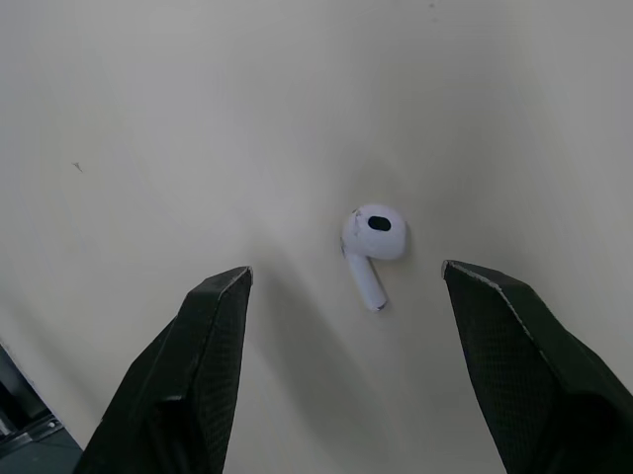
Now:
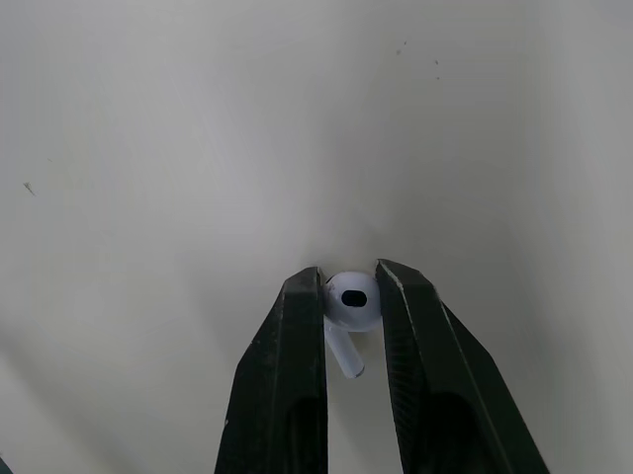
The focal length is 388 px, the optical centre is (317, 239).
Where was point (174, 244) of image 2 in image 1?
[181, 189]
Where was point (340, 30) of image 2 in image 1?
out of view
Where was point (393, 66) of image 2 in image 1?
out of view
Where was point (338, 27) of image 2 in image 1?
out of view
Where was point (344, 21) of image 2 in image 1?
out of view
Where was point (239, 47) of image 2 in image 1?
out of view
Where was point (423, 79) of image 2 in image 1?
out of view
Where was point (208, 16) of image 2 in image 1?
out of view
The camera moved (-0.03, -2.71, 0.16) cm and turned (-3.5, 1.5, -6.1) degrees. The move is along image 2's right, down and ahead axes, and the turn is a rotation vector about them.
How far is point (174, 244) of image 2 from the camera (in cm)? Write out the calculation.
Same point in image 1: (181, 189)
Lens distortion: small
Corrected for the turn = (181, 189) rotated by (3.5, -1.5, 6.1) degrees = (175, 149)
Shift in y = 149 - 244 = -95 px
Pixels from centre = 149 - 239 = -90 px
Depth = (focal length * move down - pixels from centre * move ahead) / shift = (388 * (-2.71) - (-90) * 0.16) / (-95) = (-1051.48 - (-14.4)) / (-95) = -1037.08 / (-95) = 10.9 cm
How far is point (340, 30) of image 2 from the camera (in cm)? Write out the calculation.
Same point in image 1: out of view, so can't triangulate
Estimated depth ≈ 8.8 cm
